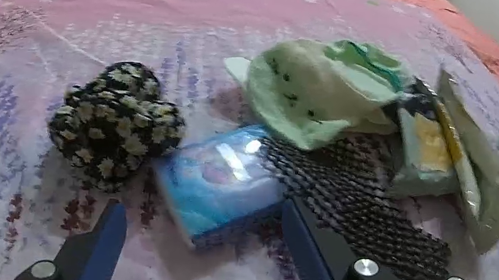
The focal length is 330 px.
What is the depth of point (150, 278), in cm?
14.1
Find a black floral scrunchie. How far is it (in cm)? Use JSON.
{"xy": [115, 122], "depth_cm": 15.1}
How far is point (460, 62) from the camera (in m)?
0.315
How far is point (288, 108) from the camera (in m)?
0.201
